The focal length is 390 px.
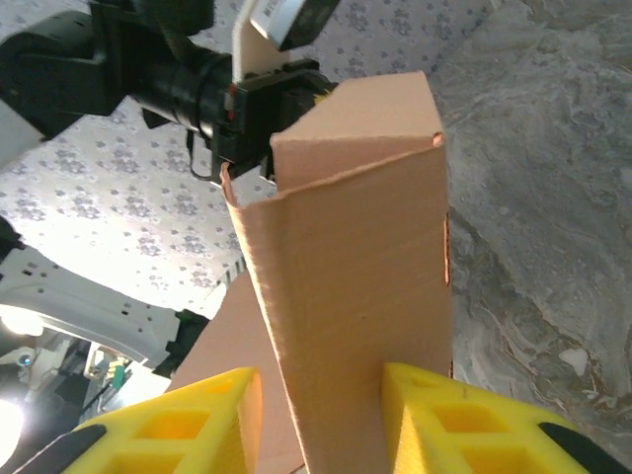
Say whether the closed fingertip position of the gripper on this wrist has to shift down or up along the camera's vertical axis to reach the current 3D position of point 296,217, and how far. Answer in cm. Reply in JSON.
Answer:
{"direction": "up", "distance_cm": 3.9}

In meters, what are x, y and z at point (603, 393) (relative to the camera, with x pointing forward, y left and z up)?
(0.278, -0.209, -0.114)

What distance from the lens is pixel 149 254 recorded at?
30.05 inches

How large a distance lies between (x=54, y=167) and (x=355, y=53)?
21.90 inches

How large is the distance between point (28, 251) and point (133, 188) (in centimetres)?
30.3

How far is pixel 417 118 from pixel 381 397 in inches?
2.63

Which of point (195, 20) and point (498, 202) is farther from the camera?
point (498, 202)

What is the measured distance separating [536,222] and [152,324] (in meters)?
0.45

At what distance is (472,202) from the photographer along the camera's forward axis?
46.7 centimetres

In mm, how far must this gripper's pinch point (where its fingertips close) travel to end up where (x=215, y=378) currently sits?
26

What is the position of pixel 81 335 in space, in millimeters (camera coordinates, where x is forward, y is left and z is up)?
(426, 263, -109)

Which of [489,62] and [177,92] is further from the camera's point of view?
[489,62]

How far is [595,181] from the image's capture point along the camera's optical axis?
37.3 centimetres

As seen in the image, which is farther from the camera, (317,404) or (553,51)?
(553,51)

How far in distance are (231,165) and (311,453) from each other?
173 mm

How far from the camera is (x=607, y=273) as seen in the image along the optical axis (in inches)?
12.64

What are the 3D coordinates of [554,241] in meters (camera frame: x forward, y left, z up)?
(0.369, -0.229, -0.004)

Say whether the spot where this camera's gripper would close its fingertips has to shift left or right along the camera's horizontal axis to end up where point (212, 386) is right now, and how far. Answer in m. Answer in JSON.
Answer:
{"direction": "left", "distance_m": 0.023}

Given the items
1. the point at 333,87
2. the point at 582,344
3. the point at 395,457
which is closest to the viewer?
the point at 395,457

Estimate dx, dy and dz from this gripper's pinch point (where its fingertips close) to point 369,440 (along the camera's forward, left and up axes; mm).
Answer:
(7, -13, -18)

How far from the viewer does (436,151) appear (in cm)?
7.5

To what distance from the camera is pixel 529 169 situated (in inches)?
17.18

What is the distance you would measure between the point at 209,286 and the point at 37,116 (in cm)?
60.6

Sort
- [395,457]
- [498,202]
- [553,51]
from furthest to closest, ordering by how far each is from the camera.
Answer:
[553,51] → [498,202] → [395,457]

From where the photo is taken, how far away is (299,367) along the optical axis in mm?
83

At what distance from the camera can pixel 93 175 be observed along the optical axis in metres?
0.66

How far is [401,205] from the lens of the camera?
76mm
